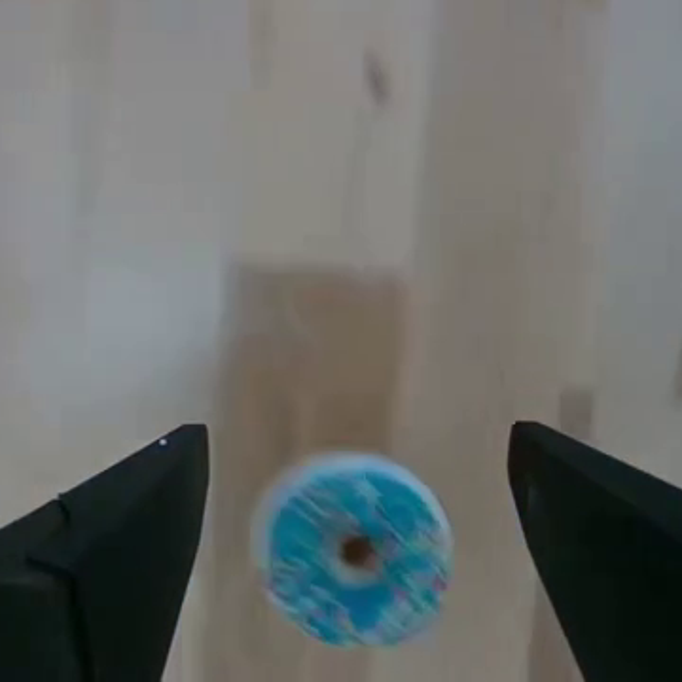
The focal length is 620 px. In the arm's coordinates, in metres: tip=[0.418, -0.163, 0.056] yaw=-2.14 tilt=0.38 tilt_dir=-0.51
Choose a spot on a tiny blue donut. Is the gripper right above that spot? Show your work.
Tiny blue donut: at (355, 550)
Going straight down, the gripper lands at: (350, 425)
Error right in the image ≈ 0.001 m
Error up in the image ≈ -0.029 m
Image right, in the arm's axes = (cos(yaw), sin(yaw)) = (cos(-2.14), sin(-2.14)) = (-0.539, -0.842)
Image up, in the arm's axes = (-sin(yaw), cos(yaw)) = (0.842, -0.539)
Move = error right · image right + error up · image up = 0.001 · (-0.539, -0.842) + (-0.029) · (0.842, -0.539) = (-0.025, 0.015) m
Target = tip + move = (0.418, -0.163) + (-0.025, 0.015) = (0.393, -0.148) m
Distance to move = √((-0.025)² + 0.015²) = 0.029 m
Lined up (within 0.02 m)? 0.029 ≥ 0.02, so no
